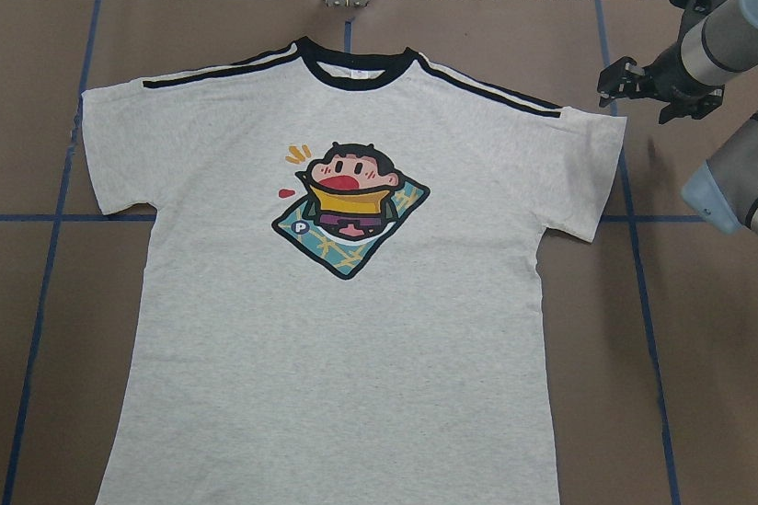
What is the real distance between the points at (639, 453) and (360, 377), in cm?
35.6
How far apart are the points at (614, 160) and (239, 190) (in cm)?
54.0
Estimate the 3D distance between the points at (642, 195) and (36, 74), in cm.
92.0
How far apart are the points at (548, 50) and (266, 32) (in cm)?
44.6
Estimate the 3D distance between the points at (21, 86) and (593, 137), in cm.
86.1
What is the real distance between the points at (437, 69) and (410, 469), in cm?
59.3
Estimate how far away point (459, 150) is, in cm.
93.6
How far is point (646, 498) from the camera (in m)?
0.77
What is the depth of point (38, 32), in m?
1.01
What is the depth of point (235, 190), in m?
0.91
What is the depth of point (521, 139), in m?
0.94
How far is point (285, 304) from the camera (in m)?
0.85
